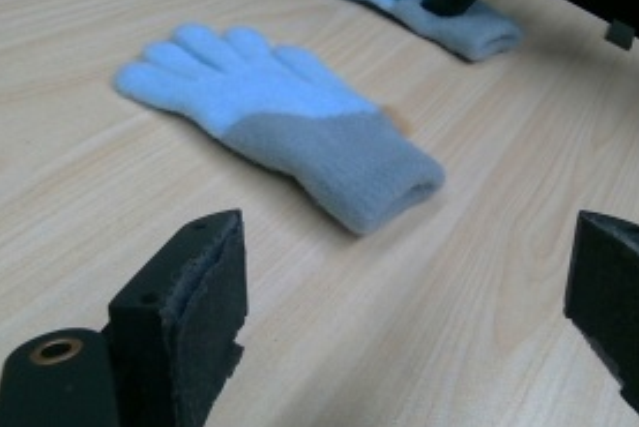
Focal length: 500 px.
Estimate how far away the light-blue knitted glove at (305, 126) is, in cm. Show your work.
True size ≈ 13.1 cm
Edge pixels: (163, 42), (425, 197)
Apparent size = √((425 − 163)² + (197 − 42)²) = 304 px
Distance = focal length × true size / apparent size = 500 × 13.1 / 304 = 21.5 cm
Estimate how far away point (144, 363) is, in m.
0.067
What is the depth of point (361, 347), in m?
0.154
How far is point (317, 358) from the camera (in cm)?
14.8
